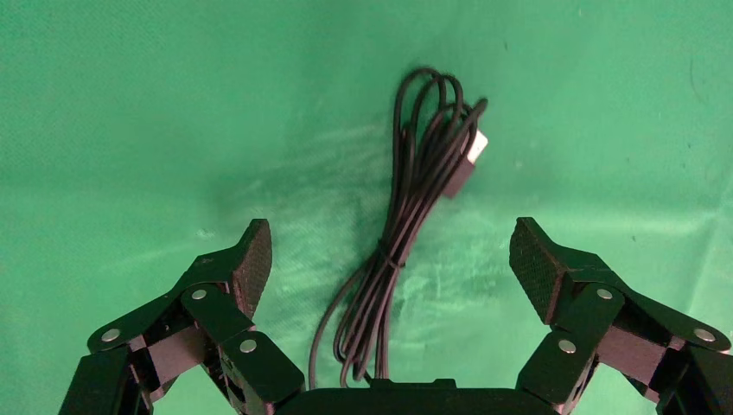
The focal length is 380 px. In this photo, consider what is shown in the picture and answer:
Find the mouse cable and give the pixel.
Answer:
[416, 217]

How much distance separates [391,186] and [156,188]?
9.0 centimetres

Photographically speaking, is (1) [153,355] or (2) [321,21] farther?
(2) [321,21]

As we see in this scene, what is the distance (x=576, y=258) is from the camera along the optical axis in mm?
117

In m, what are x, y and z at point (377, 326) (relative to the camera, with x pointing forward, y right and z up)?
(0.164, 0.004, -0.050)

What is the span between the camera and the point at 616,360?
3.85 inches

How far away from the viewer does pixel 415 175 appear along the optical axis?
15.0cm

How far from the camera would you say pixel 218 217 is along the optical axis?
0.483ft

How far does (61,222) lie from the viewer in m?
0.140

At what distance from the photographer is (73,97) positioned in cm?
12.9

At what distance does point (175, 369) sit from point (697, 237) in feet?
0.746

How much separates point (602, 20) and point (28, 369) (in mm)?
270

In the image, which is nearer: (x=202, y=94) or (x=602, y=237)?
(x=202, y=94)

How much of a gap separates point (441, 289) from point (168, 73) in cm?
13.8

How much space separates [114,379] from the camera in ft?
0.243

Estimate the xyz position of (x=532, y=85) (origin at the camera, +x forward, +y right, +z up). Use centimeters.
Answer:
(14.9, 6.5, 5.0)

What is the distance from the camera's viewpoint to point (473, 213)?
161 millimetres

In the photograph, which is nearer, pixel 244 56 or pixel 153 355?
pixel 153 355
